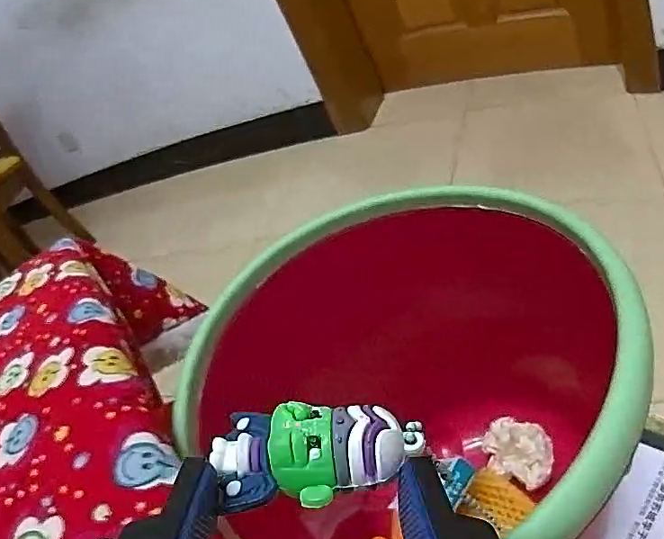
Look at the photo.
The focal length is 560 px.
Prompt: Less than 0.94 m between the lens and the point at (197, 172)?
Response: no

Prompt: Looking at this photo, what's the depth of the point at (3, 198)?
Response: It's about 1.54 m away.

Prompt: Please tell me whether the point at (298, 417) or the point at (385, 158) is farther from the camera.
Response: The point at (385, 158) is farther.

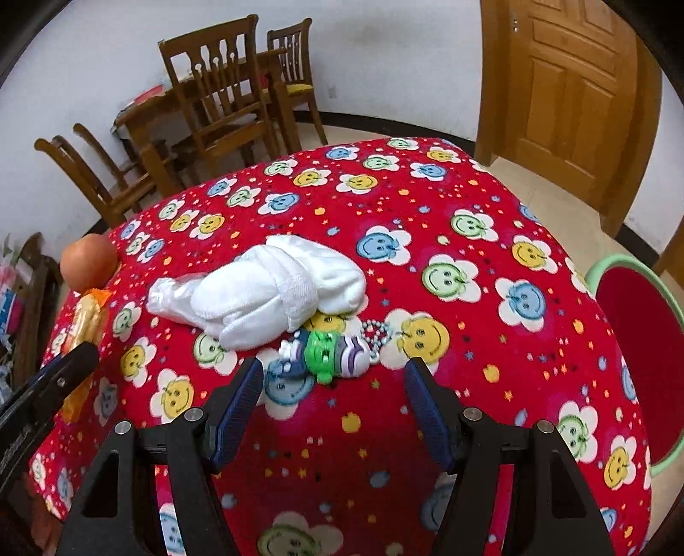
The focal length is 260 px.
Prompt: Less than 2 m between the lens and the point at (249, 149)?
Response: yes

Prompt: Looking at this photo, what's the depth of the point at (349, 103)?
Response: It's about 1.56 m away.

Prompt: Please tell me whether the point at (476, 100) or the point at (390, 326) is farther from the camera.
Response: The point at (476, 100) is farther.

